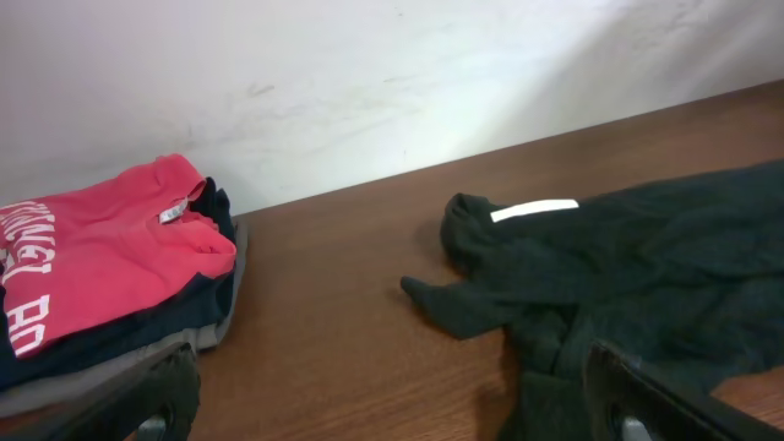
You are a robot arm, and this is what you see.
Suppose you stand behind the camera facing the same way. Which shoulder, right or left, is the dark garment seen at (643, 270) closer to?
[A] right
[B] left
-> [A]
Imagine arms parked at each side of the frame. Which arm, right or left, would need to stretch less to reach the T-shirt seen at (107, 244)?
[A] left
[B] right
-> [A]
